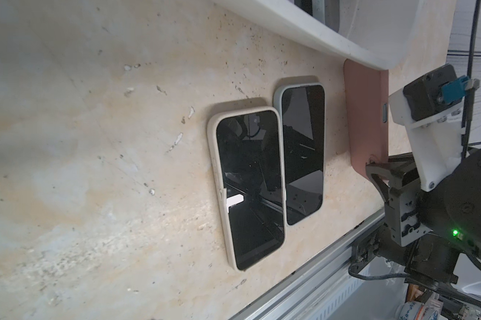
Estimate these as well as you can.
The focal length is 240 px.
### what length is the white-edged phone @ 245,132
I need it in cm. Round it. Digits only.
15

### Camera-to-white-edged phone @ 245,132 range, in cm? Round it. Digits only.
22

